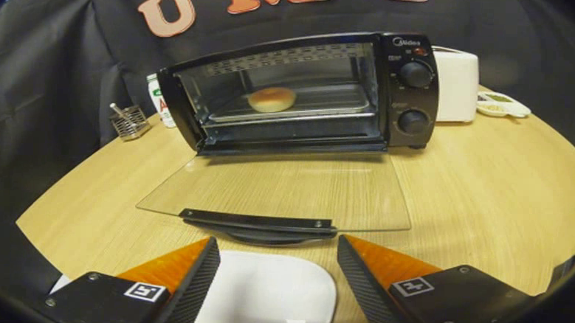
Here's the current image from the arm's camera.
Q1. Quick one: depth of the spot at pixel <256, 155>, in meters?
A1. 0.358

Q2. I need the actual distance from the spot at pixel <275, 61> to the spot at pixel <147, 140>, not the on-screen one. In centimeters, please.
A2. 50.4

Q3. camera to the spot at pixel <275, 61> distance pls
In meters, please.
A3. 0.284

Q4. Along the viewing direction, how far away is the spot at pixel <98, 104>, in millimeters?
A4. 944

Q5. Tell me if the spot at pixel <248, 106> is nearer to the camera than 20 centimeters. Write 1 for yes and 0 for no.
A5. 0

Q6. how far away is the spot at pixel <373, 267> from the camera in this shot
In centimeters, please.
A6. 10.7

